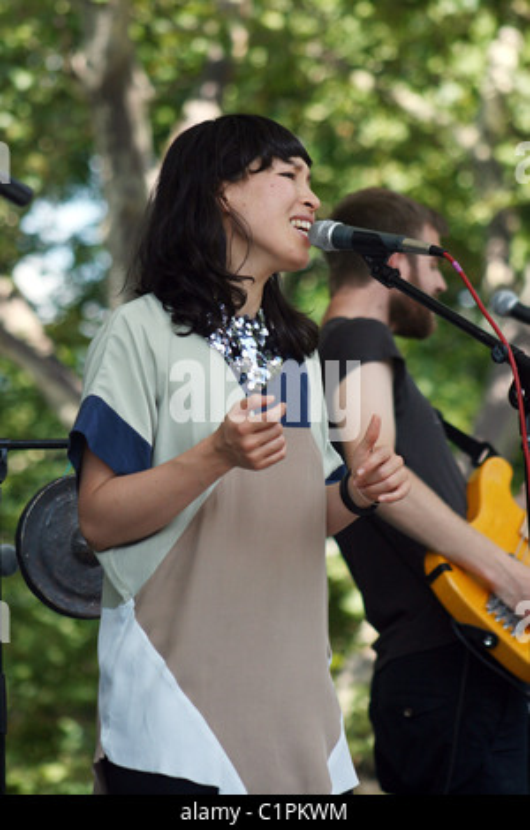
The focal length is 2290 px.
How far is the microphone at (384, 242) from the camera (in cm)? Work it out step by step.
Edges: (310, 228), (442, 257)
Physical span across the view: about 24.7 cm
Span in the image = sqrt((442 - 310)^2 + (257 - 228)^2) = 135 px
Depth = focal length * physical span / span in the image = 2290 * 24.7 / 135 = 419.0 cm
